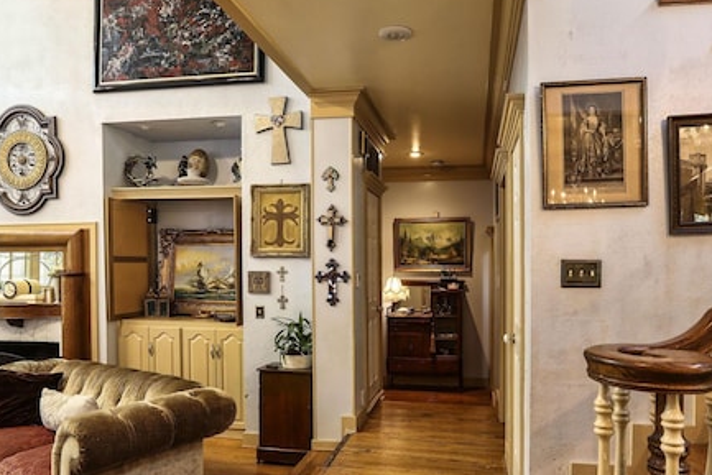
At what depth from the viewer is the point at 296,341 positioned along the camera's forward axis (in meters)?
3.98

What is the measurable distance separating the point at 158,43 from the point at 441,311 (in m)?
3.94

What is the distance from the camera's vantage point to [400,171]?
20.6ft

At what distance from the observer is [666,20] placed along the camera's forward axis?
78.1 inches

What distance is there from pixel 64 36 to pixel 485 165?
181 inches

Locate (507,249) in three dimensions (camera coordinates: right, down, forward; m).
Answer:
(0.95, 0.08, 3.00)

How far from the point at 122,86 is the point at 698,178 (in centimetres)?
470

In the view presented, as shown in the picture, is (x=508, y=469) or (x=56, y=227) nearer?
(x=508, y=469)

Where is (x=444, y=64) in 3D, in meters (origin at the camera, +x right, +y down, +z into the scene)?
(0.59, -1.12, 3.24)

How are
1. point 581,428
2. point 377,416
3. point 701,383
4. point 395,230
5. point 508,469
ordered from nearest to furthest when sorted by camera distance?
point 701,383, point 581,428, point 508,469, point 377,416, point 395,230

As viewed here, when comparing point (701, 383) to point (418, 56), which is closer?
point (701, 383)

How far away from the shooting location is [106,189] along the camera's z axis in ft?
15.9

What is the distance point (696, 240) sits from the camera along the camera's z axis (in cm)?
191

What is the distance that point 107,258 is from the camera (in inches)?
189

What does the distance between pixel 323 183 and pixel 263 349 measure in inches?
59.1

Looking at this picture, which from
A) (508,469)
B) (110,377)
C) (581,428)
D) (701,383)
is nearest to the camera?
(701,383)

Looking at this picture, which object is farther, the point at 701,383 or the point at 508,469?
the point at 508,469

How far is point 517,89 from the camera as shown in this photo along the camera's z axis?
2.63 meters

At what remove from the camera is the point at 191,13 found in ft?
15.6

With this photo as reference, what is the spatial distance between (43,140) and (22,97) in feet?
1.75

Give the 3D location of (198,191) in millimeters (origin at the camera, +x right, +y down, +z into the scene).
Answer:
(-1479, -421, 4766)

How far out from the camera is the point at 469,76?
342 centimetres

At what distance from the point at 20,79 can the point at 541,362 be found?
219 inches
